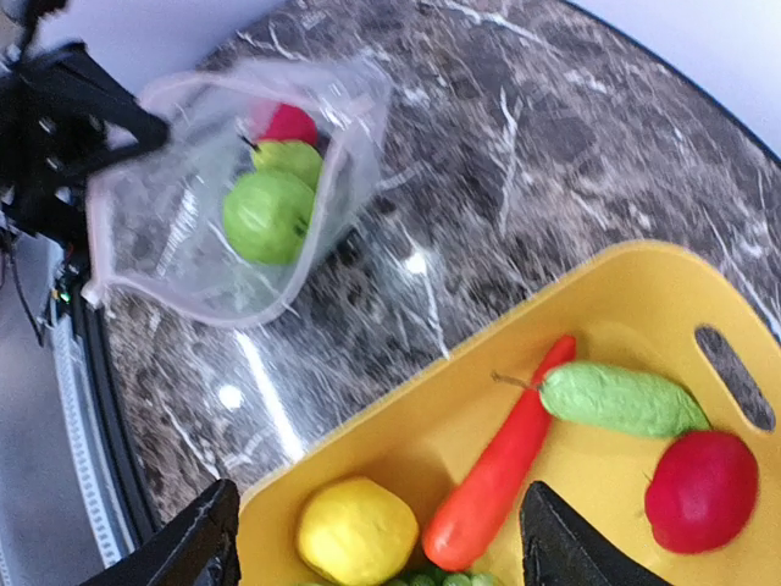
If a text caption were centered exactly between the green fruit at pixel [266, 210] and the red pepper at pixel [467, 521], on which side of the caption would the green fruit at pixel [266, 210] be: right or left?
left

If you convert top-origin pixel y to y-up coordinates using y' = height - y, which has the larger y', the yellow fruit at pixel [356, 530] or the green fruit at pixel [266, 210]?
the green fruit

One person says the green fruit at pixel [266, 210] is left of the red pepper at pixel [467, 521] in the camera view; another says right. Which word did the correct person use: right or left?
left

